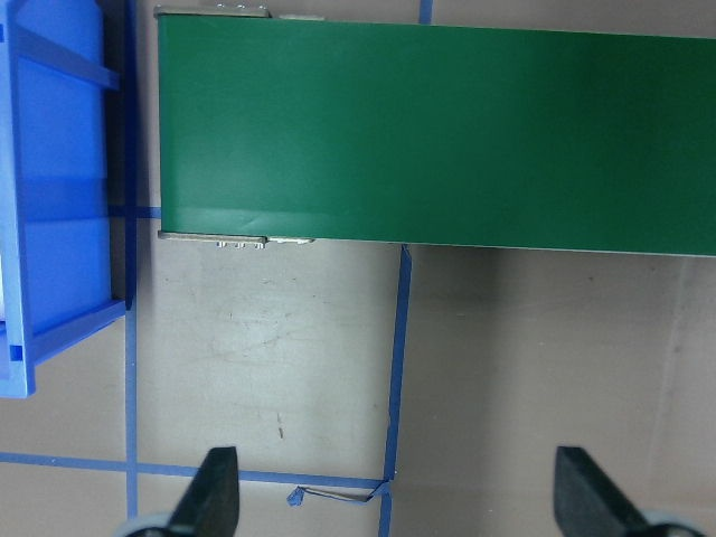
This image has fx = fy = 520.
Operator: Find the distance between the spot at pixel (49,286) and the camera. A rough figure will do. Don't use digits.
Robot: fourteen inches
Operator: Let me know the depth of the spot at pixel (178,25). A rough figure will do. Don't use digits.
Robot: fourteen inches
Operator: Checking: how far is the spot at pixel (454,430) from my camera right now? A rough figure will do. Don't use digits.
Robot: nineteen inches
Operator: Need depth of the spot at pixel (228,515) from the camera. A rough figure will do. Don't use digits.
Robot: five inches
Operator: Report the depth value at the spot at pixel (535,55). A rough figure will do. Don't use digits.
Robot: fourteen inches
Operator: What's the depth to the spot at pixel (646,156)? A rough figure will do. Don't use digits.
Robot: fifteen inches
